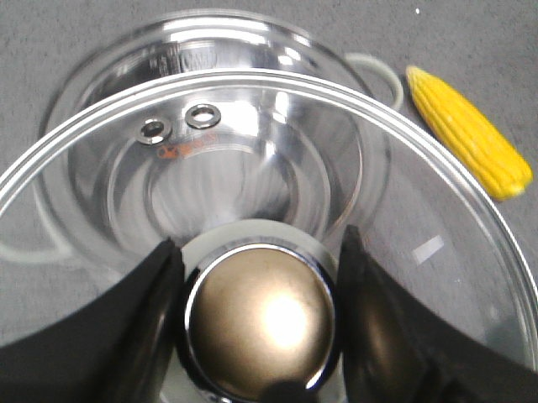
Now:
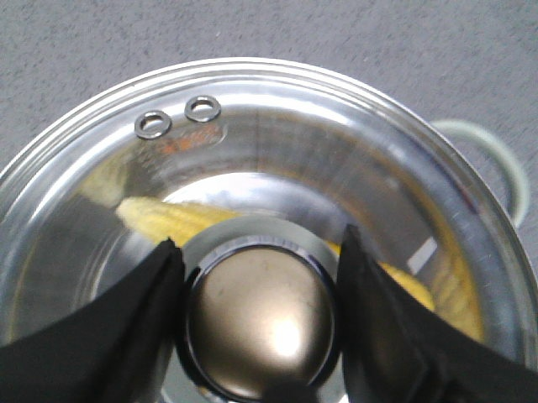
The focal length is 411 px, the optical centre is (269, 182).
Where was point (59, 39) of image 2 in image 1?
[100, 26]
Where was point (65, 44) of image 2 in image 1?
[105, 30]
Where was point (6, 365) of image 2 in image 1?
on the gripper
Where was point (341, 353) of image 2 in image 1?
on the gripper
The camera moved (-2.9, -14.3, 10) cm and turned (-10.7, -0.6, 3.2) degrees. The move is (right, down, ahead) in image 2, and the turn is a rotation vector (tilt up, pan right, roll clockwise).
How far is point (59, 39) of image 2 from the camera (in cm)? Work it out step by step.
Same point in image 1: (100, 26)
Lens distortion: small
Without the rotation = (100, 26) rotated by (10.7, 0.6, -3.2) degrees = (78, -58)
Parallax in y = -58 - 39 = -97 px
Pixels from centre = -58 - 182 = -240 px
Depth = (focal length * move down - pixels from centre * move ahead) / parallax = (411 * (-14.3) - (-240) * 10) / (-97) = (-5877.3 - (-2400)) / (-97) = -3477.3 / (-97) = 35.8 cm
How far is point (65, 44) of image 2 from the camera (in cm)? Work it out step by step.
Same point in image 1: (105, 30)
Lens distortion: small
Without the rotation = (105, 30) rotated by (10.7, 0.6, -3.2) degrees = (84, -53)
Parallax in y = -53 - 44 = -97 px
Pixels from centre = -53 - 182 = -235 px
Depth = (focal length * move down - pixels from centre * move ahead) / parallax = (411 * (-14.3) - (-235) * 10) / (-97) = (-5877.3 - (-2350)) / (-97) = -3527.3 / (-97) = 36.4 cm
